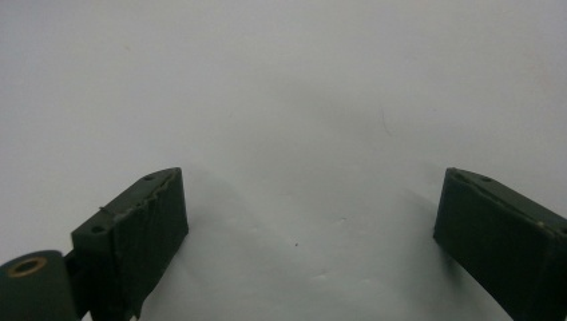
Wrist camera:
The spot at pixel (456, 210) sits 3.1 inches from the camera.
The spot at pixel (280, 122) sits 4.7 inches from the camera.
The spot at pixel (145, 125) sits 4.7 inches from the camera.
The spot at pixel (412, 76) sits 5.2 inches from the camera.
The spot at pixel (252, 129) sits 4.7 inches from the camera.
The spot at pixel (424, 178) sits 4.4 inches from the camera.
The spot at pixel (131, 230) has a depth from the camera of 2.4 inches.
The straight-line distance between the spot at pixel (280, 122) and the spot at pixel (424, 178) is 2.4 inches.
